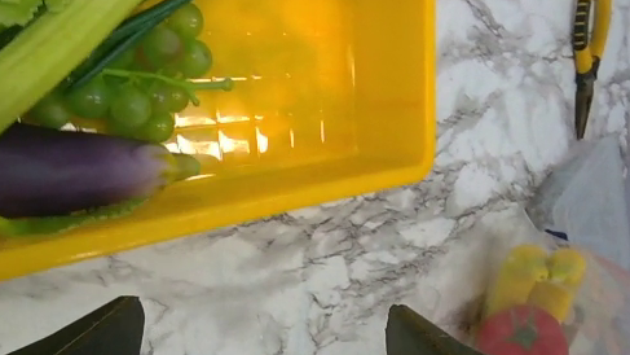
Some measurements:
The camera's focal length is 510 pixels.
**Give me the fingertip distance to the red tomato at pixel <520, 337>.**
The red tomato at pixel <520, 337> is 39.6 centimetres away.

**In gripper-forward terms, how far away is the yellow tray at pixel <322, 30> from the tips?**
About 25.2 centimetres, forward only.

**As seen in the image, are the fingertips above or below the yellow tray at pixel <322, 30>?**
In the image, the fingertips are below the yellow tray at pixel <322, 30>.

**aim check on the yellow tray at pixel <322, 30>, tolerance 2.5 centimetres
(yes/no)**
no

